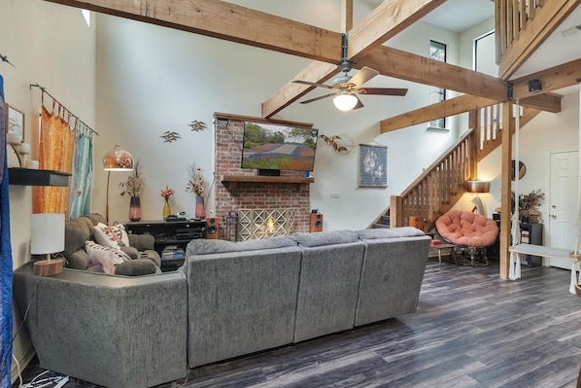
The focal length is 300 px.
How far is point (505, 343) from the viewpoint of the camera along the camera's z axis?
2.78 metres

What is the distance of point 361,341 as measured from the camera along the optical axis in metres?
2.85

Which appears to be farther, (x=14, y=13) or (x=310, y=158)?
(x=310, y=158)

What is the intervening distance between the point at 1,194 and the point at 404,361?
310 centimetres

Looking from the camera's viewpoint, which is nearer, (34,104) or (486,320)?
(34,104)

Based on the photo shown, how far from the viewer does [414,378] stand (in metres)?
2.29

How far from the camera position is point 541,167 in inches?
227

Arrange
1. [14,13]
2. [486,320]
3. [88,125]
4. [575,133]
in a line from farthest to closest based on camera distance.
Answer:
1. [575,133]
2. [88,125]
3. [486,320]
4. [14,13]

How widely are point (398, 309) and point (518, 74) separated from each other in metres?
4.02

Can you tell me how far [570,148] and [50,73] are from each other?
7.74 m

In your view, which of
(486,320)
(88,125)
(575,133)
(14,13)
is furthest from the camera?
(575,133)

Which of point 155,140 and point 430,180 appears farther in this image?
point 430,180

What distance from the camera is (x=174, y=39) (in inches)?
212

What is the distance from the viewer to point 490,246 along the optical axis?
240 inches

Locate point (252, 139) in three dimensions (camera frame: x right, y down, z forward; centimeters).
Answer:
(-69, -98, 550)

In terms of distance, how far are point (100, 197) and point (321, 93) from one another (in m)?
4.52

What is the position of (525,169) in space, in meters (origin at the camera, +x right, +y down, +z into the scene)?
(4.72, -0.49, 6.01)

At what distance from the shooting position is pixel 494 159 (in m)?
6.61

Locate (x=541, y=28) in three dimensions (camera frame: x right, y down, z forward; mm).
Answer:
(2794, -1838, 3315)

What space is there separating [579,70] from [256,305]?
512 cm

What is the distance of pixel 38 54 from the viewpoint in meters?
2.74

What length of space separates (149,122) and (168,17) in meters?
3.01

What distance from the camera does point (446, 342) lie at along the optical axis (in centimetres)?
280
